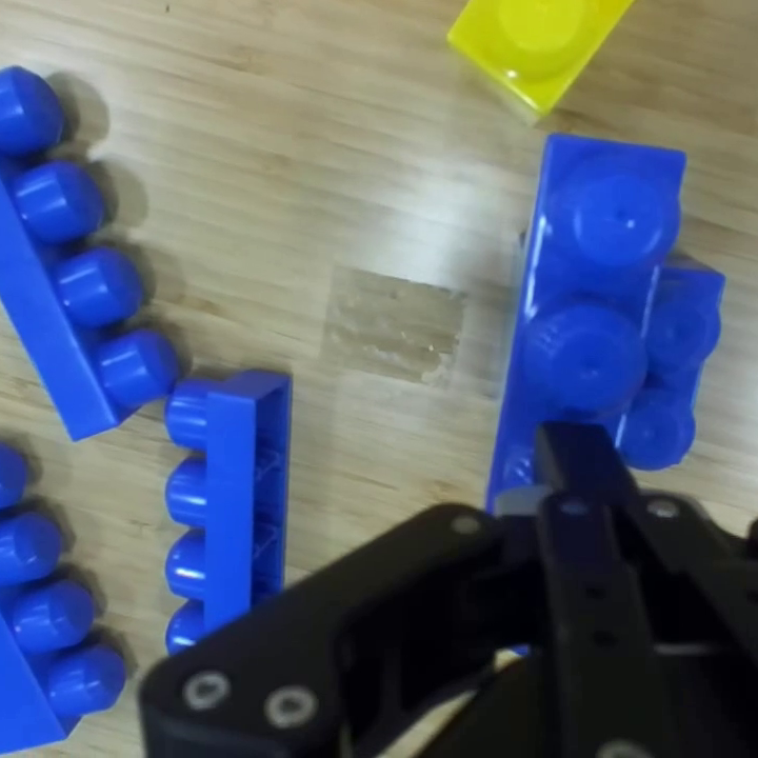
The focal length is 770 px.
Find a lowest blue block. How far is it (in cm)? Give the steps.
Pixel: (225, 417)
Edge pixels: (170, 511), (285, 511)
Size in pixels = 285 − 170 = 115 px
Actual size ≈ 4.4 cm
Distance = focal length × actual size / size in pixels = 770 × 4.4 / 115 = 29.5 cm
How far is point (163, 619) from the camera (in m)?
0.332
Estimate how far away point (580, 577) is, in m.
0.100
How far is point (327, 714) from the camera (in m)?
0.086
